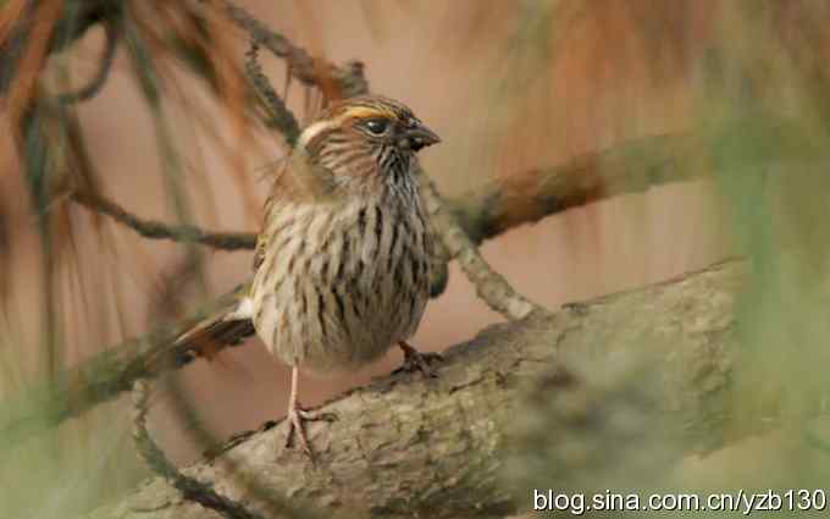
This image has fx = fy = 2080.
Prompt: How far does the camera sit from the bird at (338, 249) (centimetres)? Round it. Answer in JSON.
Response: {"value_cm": 52}

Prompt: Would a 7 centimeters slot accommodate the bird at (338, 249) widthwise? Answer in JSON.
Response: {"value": true}

